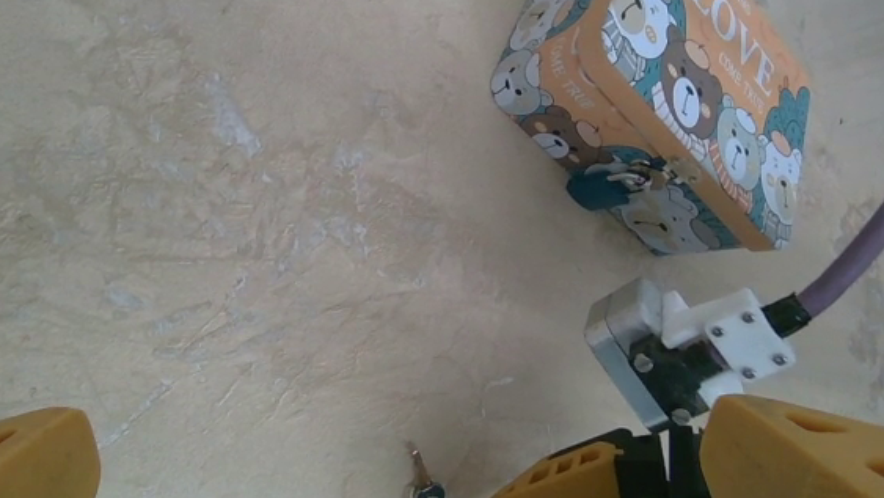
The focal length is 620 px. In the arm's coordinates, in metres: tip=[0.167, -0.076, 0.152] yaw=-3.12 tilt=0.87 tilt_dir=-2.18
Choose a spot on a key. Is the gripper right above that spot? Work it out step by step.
Key: at (424, 489)
Spot straight below the gripper: (159, 379)
Offset right in the picture ≈ 0.113 m
Offset up in the picture ≈ -0.050 m
Picture right, in the arm's axes = (cos(yaw), sin(yaw)) = (cos(-3.12), sin(-3.12)) = (-1.000, -0.022)
Picture up, in the arm's axes = (-sin(yaw), cos(yaw)) = (0.022, -1.000)
Move = offset right · picture right + offset up · picture up = 0.113 · (-1.000, -0.022) + (-0.050) · (0.022, -1.000) = (-0.114, 0.048) m
Goal = tip + move = (0.167, -0.076) + (-0.114, 0.048) = (0.053, -0.028) m
Length of the move = √((-0.114)² + 0.048²) = 0.124 m
Lined up (within 0.02 m)? 0.124 ≥ 0.02, so no
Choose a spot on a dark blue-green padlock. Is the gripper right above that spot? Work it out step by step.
Dark blue-green padlock: at (602, 186)
Spot straight below the gripper: (159, 379)
Offset right in the picture ≈ 0.221 m
Offset up in the picture ≈ 0.094 m
Picture right, in the arm's axes = (cos(yaw), sin(yaw)) = (cos(-3.12), sin(-3.12)) = (-1.000, -0.022)
Picture up, in the arm's axes = (-sin(yaw), cos(yaw)) = (0.022, -1.000)
Move = offset right · picture right + offset up · picture up = 0.221 · (-1.000, -0.022) + 0.094 · (0.022, -1.000) = (-0.219, -0.099) m
Goal = tip + move = (0.167, -0.076) + (-0.219, -0.099) = (-0.052, -0.175) m
Length of the move = √((-0.219)² + (-0.099)²) = 0.240 m
Lined up (within 0.02 m)? 0.240 ≥ 0.02, so no
